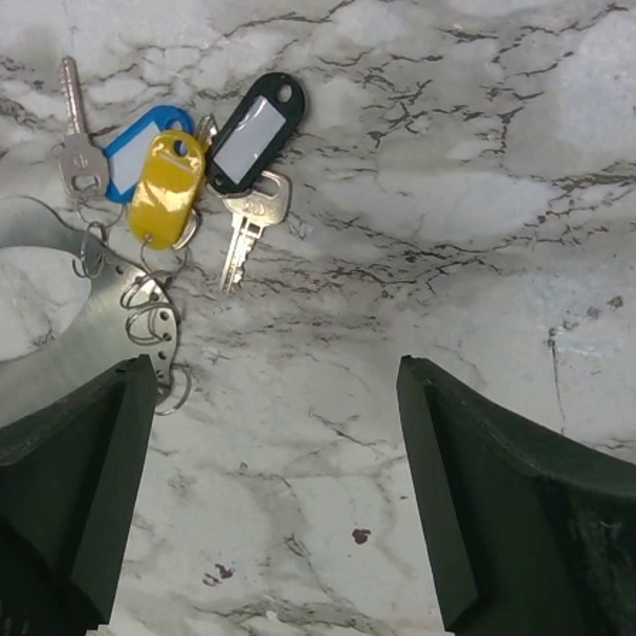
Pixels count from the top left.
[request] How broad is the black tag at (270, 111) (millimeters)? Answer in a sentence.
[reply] The black tag at (270, 111) is approximately 22 mm in width.
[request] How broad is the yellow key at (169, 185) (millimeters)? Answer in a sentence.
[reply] The yellow key at (169, 185) is approximately 22 mm in width.
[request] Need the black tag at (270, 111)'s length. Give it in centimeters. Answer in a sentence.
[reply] From one end to the other, the black tag at (270, 111) is roughly 4.8 cm.
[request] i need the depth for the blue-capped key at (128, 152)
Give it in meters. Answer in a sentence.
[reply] The blue-capped key at (128, 152) sits 0.214 m from the camera.
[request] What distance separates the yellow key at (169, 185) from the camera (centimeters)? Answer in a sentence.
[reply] Along the camera's viewing axis, the yellow key at (169, 185) is 20.8 cm out.
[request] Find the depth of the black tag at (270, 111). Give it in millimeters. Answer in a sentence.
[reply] In this image, the depth of the black tag at (270, 111) is roughly 191 mm.
